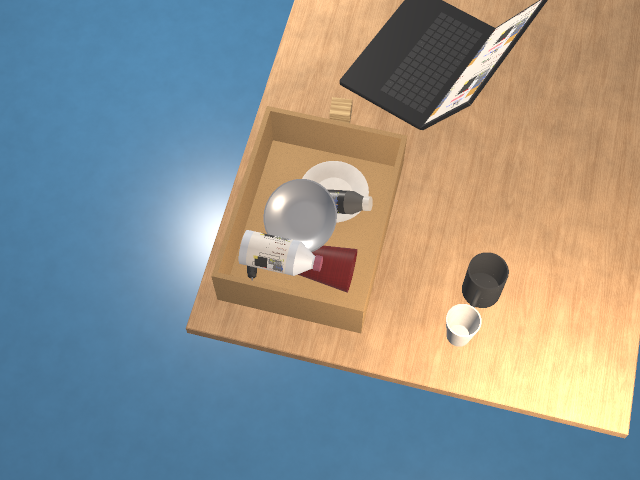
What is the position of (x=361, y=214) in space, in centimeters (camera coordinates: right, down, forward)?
(8.8, -5.4, 208.1)

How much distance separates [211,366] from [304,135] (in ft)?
3.404

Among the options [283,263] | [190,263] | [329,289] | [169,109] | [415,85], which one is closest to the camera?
[283,263]

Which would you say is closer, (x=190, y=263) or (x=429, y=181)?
(x=429, y=181)

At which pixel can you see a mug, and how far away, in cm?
(486, 276), 201.7 cm

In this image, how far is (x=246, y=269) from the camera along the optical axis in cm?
202.7

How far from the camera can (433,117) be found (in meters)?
2.131

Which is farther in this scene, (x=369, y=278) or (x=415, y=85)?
(x=415, y=85)

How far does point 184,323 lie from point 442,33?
1.220 m

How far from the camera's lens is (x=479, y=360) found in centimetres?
194.4

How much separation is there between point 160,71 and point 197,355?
1.034m

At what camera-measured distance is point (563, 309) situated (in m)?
1.990

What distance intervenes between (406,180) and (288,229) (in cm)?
30.2

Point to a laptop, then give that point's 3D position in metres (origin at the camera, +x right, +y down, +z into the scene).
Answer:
(432,60), at (0.256, -0.408, 2.240)

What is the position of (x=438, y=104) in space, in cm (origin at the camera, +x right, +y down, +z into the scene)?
(26.3, -30.1, 218.6)

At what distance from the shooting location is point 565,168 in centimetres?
213.1

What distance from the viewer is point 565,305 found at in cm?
199.4

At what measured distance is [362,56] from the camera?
2.246 meters

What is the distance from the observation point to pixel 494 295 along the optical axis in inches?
76.30
